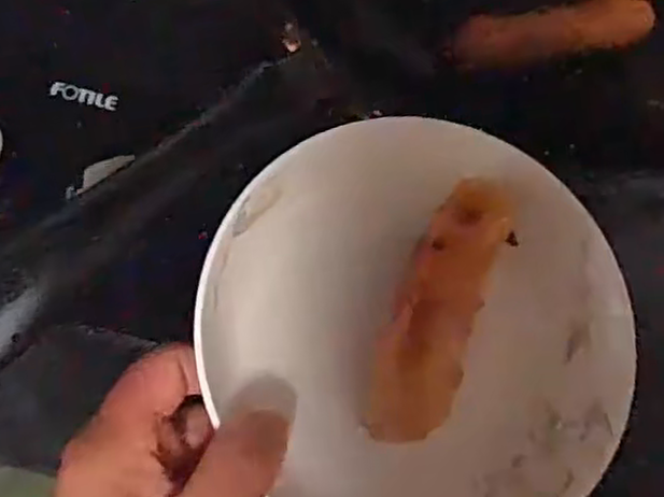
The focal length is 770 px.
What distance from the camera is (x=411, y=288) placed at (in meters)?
0.28

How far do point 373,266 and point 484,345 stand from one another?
51mm

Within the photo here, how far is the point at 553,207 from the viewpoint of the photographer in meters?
0.29

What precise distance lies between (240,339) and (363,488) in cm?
7.1

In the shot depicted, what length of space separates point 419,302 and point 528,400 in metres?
0.06

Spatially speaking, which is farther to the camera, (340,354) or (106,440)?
(340,354)

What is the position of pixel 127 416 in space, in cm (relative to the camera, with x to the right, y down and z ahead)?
(-6.4, 5.2, 23.5)

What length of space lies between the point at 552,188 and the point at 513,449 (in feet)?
0.31

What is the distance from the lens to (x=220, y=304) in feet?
0.87

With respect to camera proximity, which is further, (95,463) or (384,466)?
(384,466)

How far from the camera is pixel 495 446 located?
28.9 centimetres

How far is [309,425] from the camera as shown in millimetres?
284

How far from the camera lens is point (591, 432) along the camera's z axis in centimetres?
28.1

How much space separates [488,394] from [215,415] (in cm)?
10.4

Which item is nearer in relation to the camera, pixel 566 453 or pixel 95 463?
pixel 95 463

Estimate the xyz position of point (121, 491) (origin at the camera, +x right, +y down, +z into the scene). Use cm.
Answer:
(-6.3, 7.2, 22.5)

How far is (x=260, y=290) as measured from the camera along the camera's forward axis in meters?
0.27

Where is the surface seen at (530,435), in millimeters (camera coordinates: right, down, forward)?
(70, 66, 285)

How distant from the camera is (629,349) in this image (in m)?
0.28

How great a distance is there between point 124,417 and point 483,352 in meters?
0.14

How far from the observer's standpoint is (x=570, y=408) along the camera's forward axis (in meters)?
0.29
